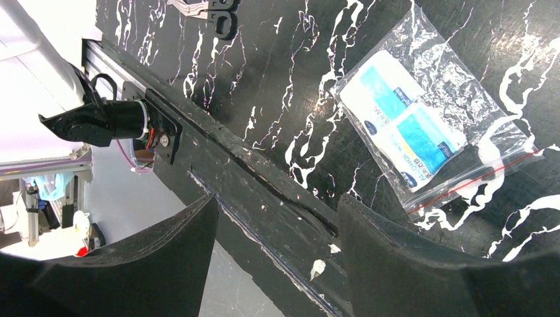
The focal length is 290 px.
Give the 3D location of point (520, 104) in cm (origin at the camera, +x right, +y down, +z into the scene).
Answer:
(14.7, -3.5, 17.3)

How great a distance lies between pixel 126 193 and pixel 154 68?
28.5 centimetres

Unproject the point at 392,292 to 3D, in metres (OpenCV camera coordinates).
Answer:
(0.030, 0.035, 0.076)

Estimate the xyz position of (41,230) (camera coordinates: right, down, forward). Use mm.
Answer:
(-1014, 295, 1203)

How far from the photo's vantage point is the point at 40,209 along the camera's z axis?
1156 mm

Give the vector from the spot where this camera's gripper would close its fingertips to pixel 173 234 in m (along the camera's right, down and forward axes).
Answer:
(-0.026, 0.005, -0.060)

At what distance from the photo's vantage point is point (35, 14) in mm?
555

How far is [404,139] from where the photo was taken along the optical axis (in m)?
0.21

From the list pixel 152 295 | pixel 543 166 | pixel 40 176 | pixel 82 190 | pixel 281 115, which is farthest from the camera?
pixel 82 190

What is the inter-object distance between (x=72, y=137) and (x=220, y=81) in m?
0.22

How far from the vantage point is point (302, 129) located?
282 millimetres

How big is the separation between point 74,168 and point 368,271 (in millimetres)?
837

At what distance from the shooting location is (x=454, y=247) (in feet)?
0.68

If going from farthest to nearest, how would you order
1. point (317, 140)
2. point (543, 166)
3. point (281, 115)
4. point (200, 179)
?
point (200, 179)
point (281, 115)
point (317, 140)
point (543, 166)

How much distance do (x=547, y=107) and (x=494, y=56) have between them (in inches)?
1.67

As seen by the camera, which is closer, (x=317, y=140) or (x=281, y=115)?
(x=317, y=140)

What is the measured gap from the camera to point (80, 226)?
30.52 inches

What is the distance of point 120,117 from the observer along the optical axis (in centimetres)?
43.1

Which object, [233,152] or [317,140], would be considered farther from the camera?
[233,152]

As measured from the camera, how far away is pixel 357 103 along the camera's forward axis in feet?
0.77

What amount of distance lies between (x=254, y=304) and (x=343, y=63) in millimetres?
302

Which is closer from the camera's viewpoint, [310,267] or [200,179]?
[310,267]

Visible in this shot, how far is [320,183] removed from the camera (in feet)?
0.91

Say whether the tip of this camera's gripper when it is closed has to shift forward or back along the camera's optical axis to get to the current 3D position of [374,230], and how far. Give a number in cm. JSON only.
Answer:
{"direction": "back", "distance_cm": 5.6}

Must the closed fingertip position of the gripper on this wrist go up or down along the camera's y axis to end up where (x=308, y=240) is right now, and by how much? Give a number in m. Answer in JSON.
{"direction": "down", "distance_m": 0.065}

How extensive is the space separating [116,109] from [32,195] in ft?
3.34

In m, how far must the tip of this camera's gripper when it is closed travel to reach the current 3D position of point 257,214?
0.20
